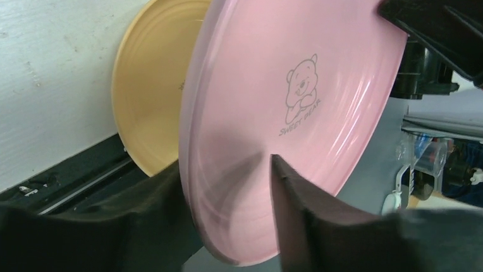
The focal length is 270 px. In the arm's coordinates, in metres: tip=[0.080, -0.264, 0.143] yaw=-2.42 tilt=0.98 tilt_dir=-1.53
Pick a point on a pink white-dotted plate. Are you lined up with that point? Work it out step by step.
Pink white-dotted plate: at (293, 68)
Spot straight below the gripper: (233, 158)
Gap right in the image ~ 0.030 m
Gap up in the image ~ 0.048 m
Image right, in the arm's axes = (cos(yaw), sin(yaw)) = (cos(-2.42), sin(-2.42)) = (-0.751, -0.661)
Image up, in the arm's axes = (-sin(yaw), cos(yaw)) = (0.661, -0.751)
Move = gap right * image right + gap up * image up = 0.030 * (-0.751, -0.661) + 0.048 * (0.661, -0.751) = (0.009, -0.056) m
New position = tip + move = (0.080, -0.264) + (0.009, -0.056) = (0.089, -0.320) m
Length of the move = sqrt(0.009**2 + (-0.056)**2) = 0.057 m
Lined up (within 0.02 m)? 0.057 >= 0.02, so no
